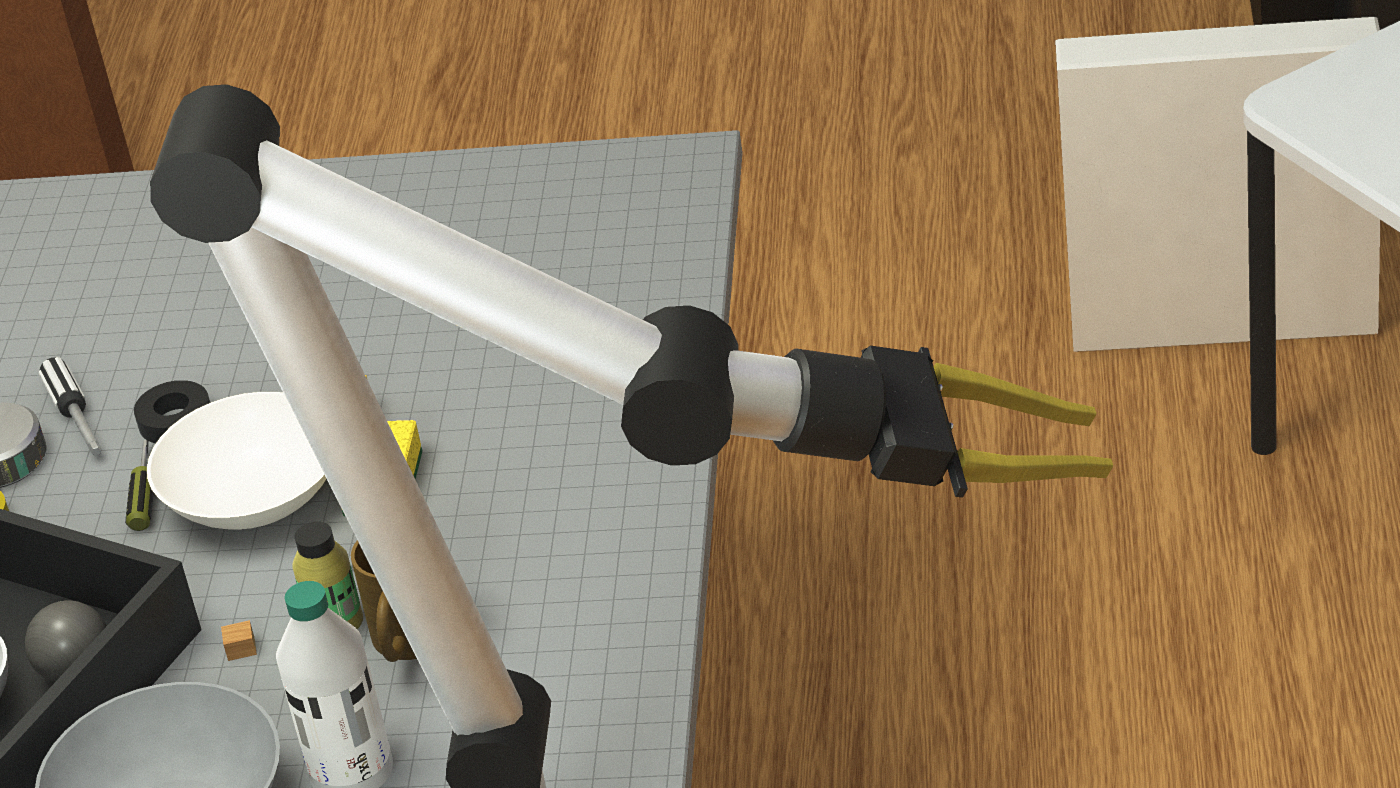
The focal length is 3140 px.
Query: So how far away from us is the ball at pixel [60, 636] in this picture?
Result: About 2.48 meters
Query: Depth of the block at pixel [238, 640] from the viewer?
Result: About 2.52 meters
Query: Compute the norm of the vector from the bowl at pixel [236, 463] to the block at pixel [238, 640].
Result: About 0.24 meters
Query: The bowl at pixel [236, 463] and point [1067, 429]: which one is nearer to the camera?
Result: The bowl at pixel [236, 463]
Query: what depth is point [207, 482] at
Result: About 2.70 meters
